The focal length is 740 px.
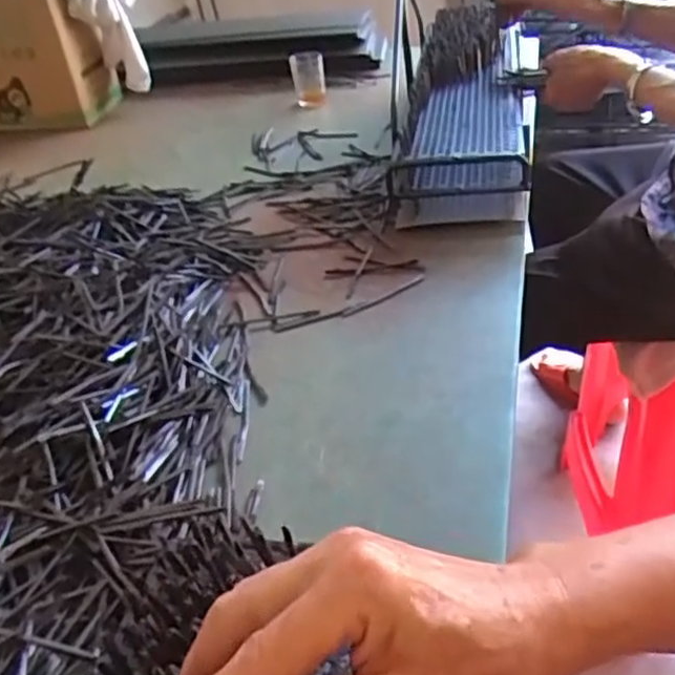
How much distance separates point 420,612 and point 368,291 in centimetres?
52.5

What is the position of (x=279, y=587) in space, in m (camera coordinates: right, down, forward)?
(-0.019, 0.083, 0.252)

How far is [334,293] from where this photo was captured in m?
0.753

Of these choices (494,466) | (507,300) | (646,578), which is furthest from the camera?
(507,300)

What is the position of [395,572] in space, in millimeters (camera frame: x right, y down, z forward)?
(19, 75, 240)

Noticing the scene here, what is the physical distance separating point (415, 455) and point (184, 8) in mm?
2308

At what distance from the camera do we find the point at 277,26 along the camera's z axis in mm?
1379

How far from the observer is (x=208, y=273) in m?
0.781

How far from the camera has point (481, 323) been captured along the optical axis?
67.5 cm

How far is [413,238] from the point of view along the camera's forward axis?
816mm

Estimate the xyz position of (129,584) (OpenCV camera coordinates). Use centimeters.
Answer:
(-12.6, 15.0, 46.4)

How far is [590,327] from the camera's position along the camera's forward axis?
87.5 centimetres

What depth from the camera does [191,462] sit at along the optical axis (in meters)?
0.559

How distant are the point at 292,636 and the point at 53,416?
407 mm

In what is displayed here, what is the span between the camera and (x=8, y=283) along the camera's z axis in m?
0.818

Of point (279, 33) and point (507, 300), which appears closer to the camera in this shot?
point (507, 300)

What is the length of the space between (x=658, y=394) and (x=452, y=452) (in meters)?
0.440

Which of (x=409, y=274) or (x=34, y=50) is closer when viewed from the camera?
(x=409, y=274)

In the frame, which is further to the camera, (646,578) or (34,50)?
(34,50)

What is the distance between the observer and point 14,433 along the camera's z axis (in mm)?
580

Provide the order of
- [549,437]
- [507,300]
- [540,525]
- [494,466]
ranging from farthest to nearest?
1. [549,437]
2. [540,525]
3. [507,300]
4. [494,466]

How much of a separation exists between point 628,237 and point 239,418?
0.503 m

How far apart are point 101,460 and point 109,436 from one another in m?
0.020
